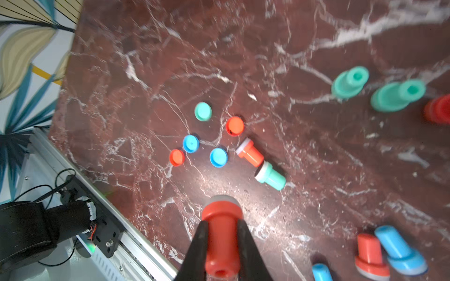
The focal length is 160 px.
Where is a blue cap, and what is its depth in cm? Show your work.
Pixel: (191, 143)
Opposite edges: (182, 142), (199, 146)
Size in the image = sqrt((199 - 182)^2 + (146 - 142)^2) = 17 px
Real size: about 3.0 cm
Distance from the camera = focal length * real size / size in the image = 160 * 3.0 / 17 = 28.2 cm
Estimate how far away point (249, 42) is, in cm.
22.8
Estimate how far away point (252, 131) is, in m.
0.226
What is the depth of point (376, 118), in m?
0.177
